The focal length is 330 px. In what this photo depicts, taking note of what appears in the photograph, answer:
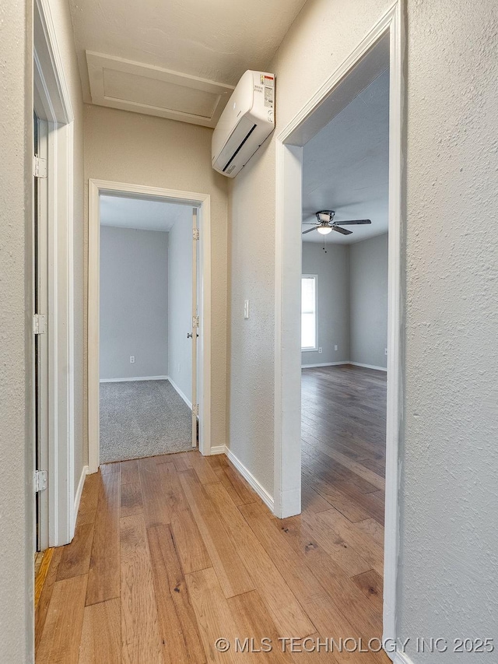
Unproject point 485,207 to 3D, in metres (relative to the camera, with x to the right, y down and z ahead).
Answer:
(0.58, -0.30, 0.81)

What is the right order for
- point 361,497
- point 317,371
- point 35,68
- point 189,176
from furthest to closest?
point 317,371
point 189,176
point 361,497
point 35,68

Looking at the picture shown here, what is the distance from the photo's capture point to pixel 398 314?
1.05 metres

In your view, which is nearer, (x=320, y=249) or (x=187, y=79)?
(x=187, y=79)

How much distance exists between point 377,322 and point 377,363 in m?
0.86

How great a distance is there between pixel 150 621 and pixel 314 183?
13.8 ft

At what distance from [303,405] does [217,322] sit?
2108 mm

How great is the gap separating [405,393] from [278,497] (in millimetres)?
1163

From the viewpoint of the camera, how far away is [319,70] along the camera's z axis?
1.51m

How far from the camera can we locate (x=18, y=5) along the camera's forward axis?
0.79m

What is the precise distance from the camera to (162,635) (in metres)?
1.17

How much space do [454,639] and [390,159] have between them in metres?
1.40

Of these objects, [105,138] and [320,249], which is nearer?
[105,138]

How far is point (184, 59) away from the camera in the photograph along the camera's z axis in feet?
6.54

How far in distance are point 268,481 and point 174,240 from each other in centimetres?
441

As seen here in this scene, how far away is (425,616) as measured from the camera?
0.98m

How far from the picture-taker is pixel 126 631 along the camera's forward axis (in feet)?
3.88

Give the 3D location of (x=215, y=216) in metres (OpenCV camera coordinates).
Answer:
(-0.27, -0.94, 2.70)

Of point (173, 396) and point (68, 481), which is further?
point (173, 396)

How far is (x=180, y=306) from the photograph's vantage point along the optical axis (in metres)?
4.87

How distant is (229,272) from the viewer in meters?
2.68

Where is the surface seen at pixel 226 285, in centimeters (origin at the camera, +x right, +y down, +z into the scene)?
(-18, -38, 273)

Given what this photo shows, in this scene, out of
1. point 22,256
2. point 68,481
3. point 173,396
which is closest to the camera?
point 22,256
